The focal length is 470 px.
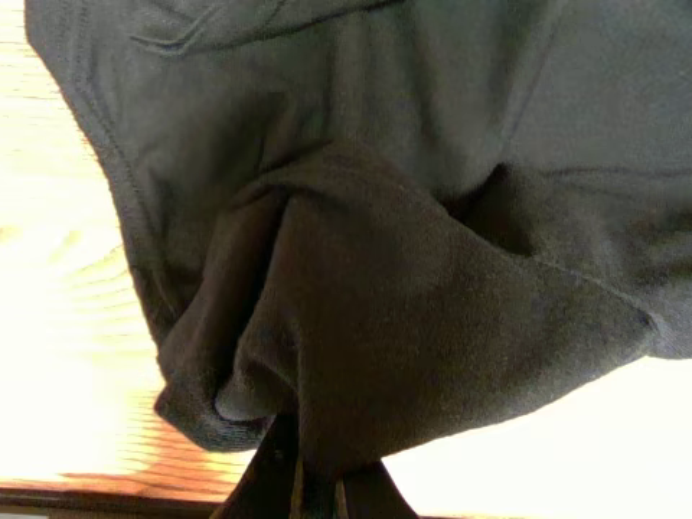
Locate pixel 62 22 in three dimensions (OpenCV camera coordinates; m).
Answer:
(-0.121, -0.101, 0.193)

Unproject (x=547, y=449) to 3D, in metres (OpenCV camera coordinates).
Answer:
(0.126, 0.119, 0.297)

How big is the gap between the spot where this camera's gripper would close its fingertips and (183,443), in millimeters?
244

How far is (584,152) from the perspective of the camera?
0.217 m

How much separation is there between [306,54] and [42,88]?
0.122 metres

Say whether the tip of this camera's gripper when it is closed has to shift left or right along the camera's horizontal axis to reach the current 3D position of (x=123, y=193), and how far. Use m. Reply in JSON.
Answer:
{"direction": "left", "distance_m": 0.100}

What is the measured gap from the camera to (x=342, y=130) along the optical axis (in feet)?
0.684

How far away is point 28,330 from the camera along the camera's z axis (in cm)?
26.4

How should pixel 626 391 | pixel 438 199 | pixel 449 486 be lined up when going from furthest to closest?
pixel 449 486, pixel 626 391, pixel 438 199

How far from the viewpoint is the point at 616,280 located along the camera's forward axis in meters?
0.221

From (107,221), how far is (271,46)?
0.121 metres

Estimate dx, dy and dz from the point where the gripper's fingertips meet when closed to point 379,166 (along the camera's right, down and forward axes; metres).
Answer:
(0.020, -0.075, 0.111)

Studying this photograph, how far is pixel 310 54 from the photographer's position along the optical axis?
0.199m

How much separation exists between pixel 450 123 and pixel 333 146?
0.052 meters

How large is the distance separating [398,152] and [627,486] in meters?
0.271

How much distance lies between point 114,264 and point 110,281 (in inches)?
0.45

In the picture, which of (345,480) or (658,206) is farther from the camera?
(658,206)

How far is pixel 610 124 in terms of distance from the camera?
0.212 meters

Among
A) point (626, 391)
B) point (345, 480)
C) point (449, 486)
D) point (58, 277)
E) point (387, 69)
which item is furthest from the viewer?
point (449, 486)

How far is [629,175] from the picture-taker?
22.2cm

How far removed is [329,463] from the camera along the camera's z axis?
70mm

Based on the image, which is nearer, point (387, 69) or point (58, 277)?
point (387, 69)

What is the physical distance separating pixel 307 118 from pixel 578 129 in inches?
4.76

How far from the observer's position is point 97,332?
26.3 centimetres

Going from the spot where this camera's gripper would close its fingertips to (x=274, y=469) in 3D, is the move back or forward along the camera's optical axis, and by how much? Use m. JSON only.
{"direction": "back", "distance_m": 0.030}

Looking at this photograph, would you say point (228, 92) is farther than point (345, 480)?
Yes

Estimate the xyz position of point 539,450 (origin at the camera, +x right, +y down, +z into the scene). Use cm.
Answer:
(12.1, 12.0, 29.8)
